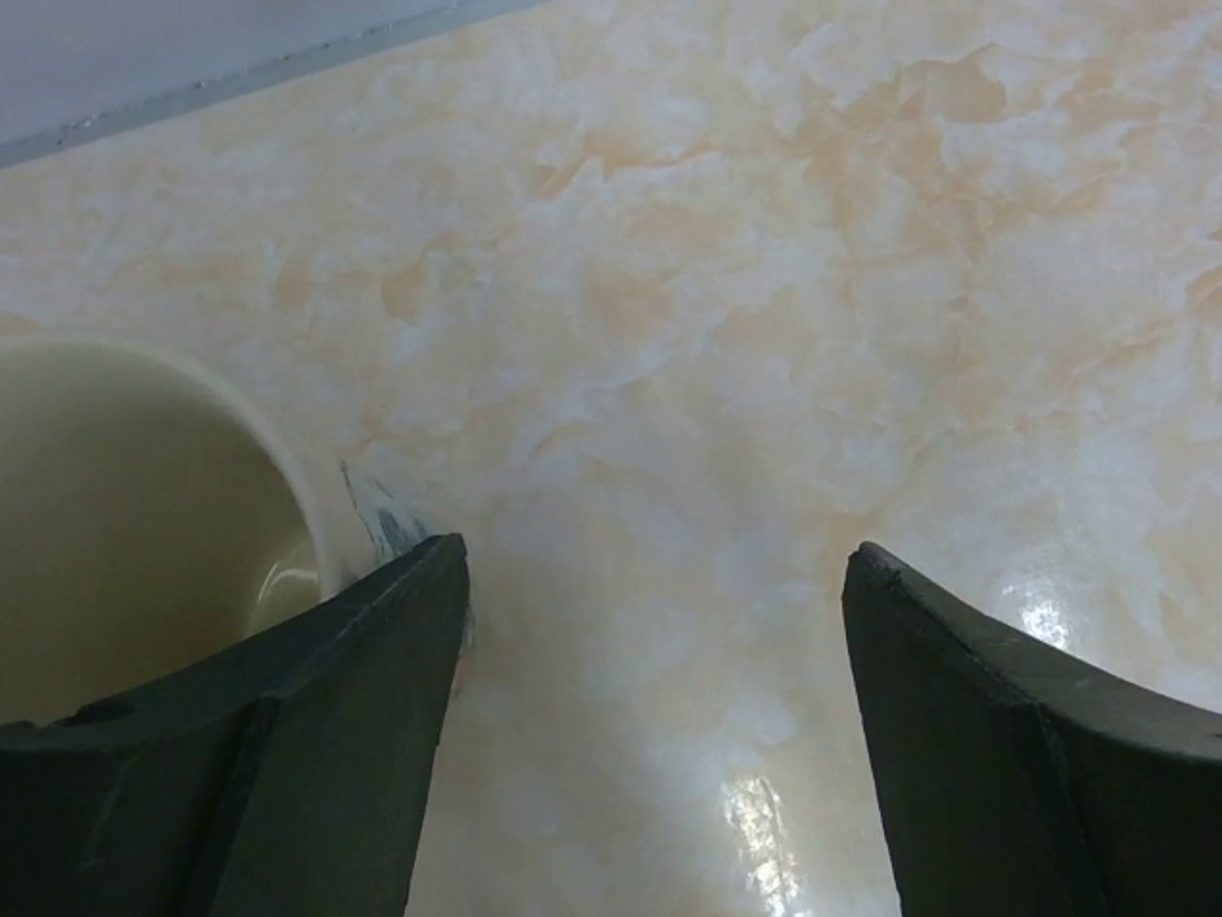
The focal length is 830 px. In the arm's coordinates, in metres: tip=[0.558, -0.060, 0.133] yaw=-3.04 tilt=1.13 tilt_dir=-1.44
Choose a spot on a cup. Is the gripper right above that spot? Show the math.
Cup: at (81, 522)
Spot straight below the gripper: (662, 609)
Gap right in the picture ≈ -0.117 m
Gap up in the picture ≈ 0.010 m
Picture right, in the arm's axes = (cos(yaw), sin(yaw)) = (cos(-3.04), sin(-3.04)) = (-0.995, -0.101)
Picture up, in the arm's axes = (-sin(yaw), cos(yaw)) = (0.101, -0.995)
Move = gap right × picture right + gap up × picture up = -0.117 × (-0.995, -0.101) + 0.010 × (0.101, -0.995) = (0.117, 0.002) m
New position = tip + move = (0.558, -0.060) + (0.117, 0.002) = (0.675, -0.058) m
Length of the move = √(0.117² + 0.002²) = 0.117 m
Lined up (within 0.02 m)? 0.117 ≥ 0.02, so no
